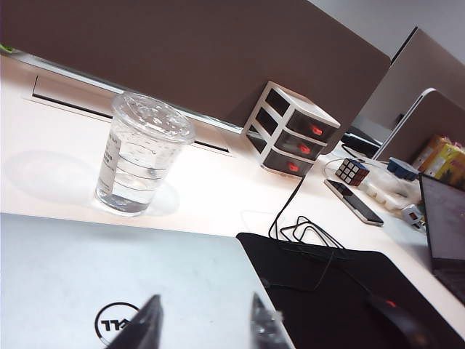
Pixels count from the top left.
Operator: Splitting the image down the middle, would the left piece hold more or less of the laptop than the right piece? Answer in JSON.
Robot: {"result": "more"}
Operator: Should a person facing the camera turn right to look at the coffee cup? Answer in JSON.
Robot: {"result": "yes"}
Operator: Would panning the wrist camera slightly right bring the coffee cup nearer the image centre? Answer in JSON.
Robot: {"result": "no"}
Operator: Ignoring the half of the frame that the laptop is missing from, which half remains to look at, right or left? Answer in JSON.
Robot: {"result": "left"}
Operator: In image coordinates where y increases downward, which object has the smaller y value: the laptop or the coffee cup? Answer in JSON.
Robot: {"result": "the coffee cup"}
